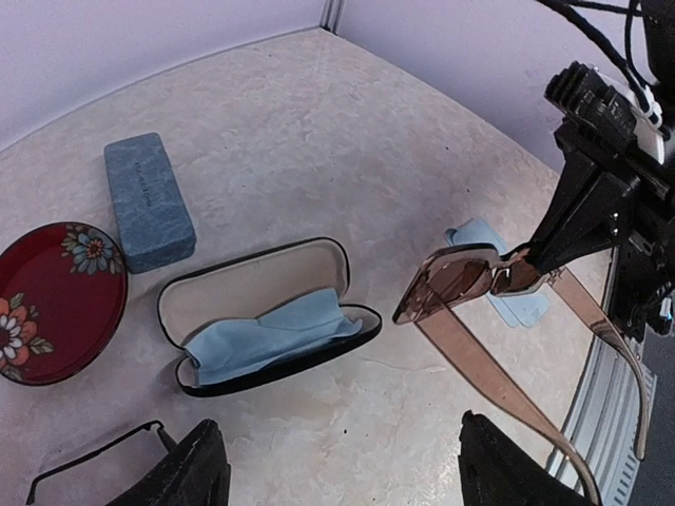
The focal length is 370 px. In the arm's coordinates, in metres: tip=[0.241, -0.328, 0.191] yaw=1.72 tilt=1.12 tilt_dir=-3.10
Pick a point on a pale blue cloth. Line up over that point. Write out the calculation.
Pale blue cloth: at (233, 348)
Where the gripper would land: (289, 474)
Gap right in the picture ≈ -0.047 m
Gap up in the picture ≈ 0.090 m
Picture right, in the arm's axes = (cos(yaw), sin(yaw)) = (cos(1.72), sin(1.72)) = (-0.149, 0.989)
Picture up, in the arm's axes = (-sin(yaw), cos(yaw)) = (-0.989, -0.149)
Move = gap right · picture right + gap up · picture up = -0.047 · (-0.149, 0.989) + 0.090 · (-0.989, -0.149) = (-0.082, -0.060) m
New position = tip + move = (0.241, -0.328) + (-0.082, -0.060) = (0.159, -0.388) m
Distance to move = √((-0.082)² + (-0.060)²) = 0.102 m
Lined up already (within 0.02 m)? 0.102 ≥ 0.02, so no
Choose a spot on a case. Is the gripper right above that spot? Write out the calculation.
Case: at (245, 287)
Where the gripper would land: (289, 474)
Gap right in the picture ≈ -0.044 m
Gap up in the picture ≈ 0.139 m
Picture right, in the arm's axes = (cos(yaw), sin(yaw)) = (cos(1.72), sin(1.72)) = (-0.149, 0.989)
Picture up, in the arm's axes = (-sin(yaw), cos(yaw)) = (-0.989, -0.149)
Move = gap right · picture right + gap up · picture up = -0.044 · (-0.149, 0.989) + 0.139 · (-0.989, -0.149) = (-0.131, -0.064) m
New position = tip + move = (0.241, -0.328) + (-0.131, -0.064) = (0.110, -0.392) m
Distance to move = √((-0.131)² + (-0.064)²) = 0.146 m
Lined up (within 0.02 m)? 0.146 ≥ 0.02, so no
